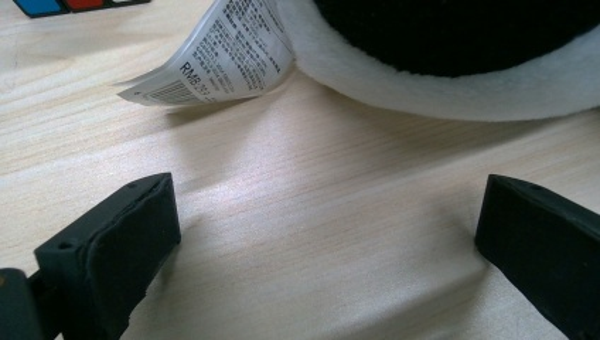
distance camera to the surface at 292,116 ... 124 mm
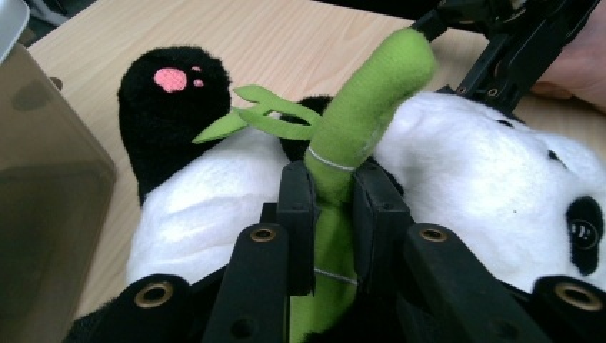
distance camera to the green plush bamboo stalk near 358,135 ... 85 mm
